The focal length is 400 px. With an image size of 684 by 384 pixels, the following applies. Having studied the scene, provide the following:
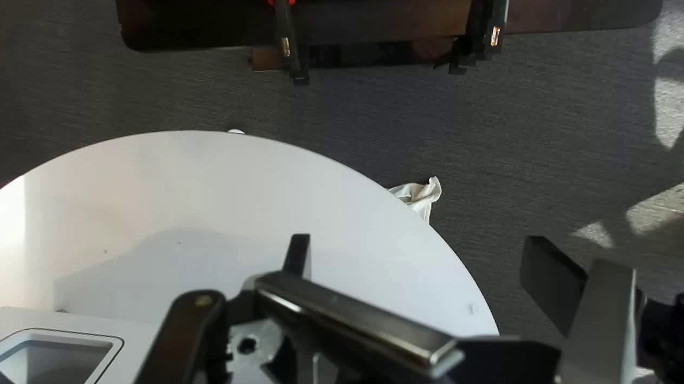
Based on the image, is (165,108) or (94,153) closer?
(94,153)

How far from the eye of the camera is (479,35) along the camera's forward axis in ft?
1.395

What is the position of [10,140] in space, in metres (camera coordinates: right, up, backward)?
(-1.100, 0.171, -1.318)

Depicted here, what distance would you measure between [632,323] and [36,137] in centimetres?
163.7

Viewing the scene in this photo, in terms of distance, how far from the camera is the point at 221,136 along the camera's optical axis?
0.557 m

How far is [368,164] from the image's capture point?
1306mm

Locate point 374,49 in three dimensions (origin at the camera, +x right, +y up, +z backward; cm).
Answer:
(9.6, 42.8, -118.8)

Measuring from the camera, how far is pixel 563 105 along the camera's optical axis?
127.9cm

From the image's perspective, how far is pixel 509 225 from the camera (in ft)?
4.473

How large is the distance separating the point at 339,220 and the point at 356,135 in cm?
74.4

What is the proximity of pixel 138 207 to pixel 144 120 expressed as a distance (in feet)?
2.673

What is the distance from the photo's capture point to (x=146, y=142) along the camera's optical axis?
56.3 cm

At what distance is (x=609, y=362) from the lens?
0.080 meters

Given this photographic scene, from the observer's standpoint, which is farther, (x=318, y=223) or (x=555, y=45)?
(x=555, y=45)

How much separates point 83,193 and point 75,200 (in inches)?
0.72

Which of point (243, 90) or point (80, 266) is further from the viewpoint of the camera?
point (243, 90)

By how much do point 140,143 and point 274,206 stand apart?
20.9 centimetres

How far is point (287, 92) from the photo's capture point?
125.3 cm

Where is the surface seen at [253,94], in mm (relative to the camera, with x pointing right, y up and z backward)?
(-279, 308, -1254)

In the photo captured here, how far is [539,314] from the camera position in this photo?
56.86 inches

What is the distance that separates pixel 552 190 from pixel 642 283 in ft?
1.623
